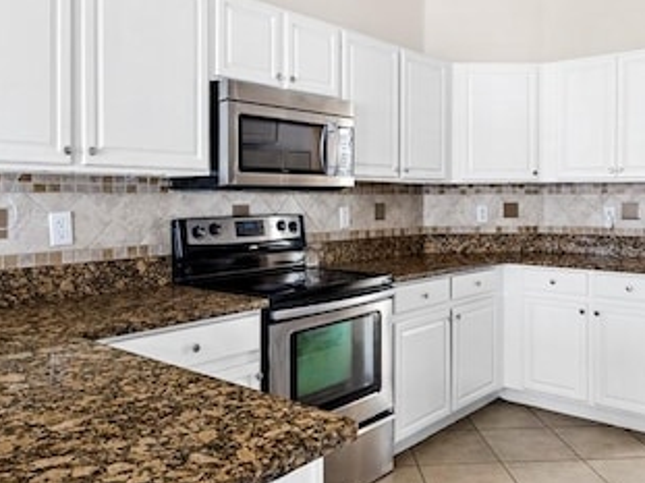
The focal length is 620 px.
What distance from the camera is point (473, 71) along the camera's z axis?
12.4 feet

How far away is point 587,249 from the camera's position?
391 centimetres

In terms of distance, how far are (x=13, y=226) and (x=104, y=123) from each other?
50 centimetres

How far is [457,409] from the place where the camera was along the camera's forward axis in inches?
131

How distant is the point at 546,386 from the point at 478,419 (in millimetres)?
440

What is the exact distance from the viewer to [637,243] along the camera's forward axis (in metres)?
3.70

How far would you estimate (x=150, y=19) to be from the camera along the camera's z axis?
2.22 m

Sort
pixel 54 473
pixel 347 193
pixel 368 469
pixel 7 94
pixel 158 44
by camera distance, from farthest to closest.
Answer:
1. pixel 347 193
2. pixel 368 469
3. pixel 158 44
4. pixel 7 94
5. pixel 54 473

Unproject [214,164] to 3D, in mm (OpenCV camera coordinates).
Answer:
(-421, -309, 2484)

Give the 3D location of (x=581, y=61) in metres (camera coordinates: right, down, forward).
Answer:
(1.57, -1.09, 3.62)

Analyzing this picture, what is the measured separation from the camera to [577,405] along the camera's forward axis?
3483 millimetres

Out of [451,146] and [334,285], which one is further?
[451,146]

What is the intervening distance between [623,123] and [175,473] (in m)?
3.46

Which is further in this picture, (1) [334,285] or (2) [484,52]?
(2) [484,52]

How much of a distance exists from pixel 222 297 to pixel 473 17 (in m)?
2.81

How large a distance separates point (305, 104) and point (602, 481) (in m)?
2.12

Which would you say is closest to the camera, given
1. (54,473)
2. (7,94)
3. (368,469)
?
(54,473)

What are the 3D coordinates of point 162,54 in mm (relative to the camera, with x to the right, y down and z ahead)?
(-575, -682, 2267)

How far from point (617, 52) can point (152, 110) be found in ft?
9.36

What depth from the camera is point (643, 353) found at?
10.5ft

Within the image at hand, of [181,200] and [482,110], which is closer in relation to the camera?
[181,200]

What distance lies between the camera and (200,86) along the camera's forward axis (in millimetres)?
2393

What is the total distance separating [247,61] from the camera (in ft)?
8.42
